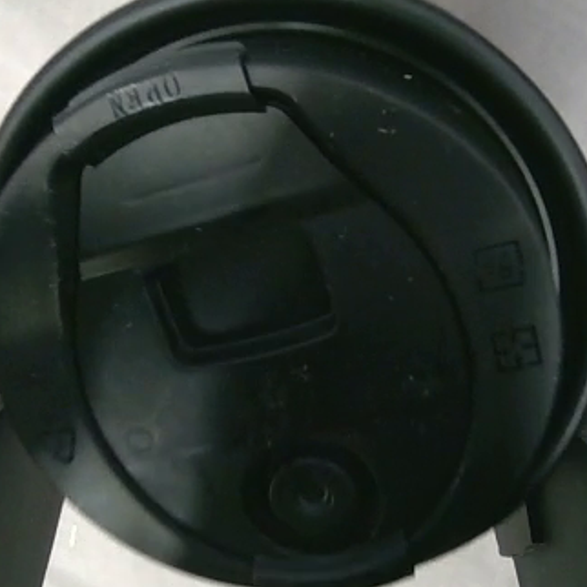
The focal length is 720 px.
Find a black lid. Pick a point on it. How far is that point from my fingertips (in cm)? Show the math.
Where the fingertips would meet: pixel (279, 377), depth: about 14.9 cm
Black lid: pixel (292, 263), depth: about 8.5 cm
Forward = object depth - fingertip depth = 8.5 - 14.9 = -6.4 cm
Right of the fingertips: about 0.3 cm
Down from the fingertips: about -2.1 cm
Straight-line distance = sqrt(forward^2 + right^2 + down^2) = sqrt((-6.4)^2 + 0.3^2 + (-2.1)^2) = 6.7 cm
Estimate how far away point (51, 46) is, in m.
0.18
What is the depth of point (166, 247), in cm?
8.6
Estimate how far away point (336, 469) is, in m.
0.09
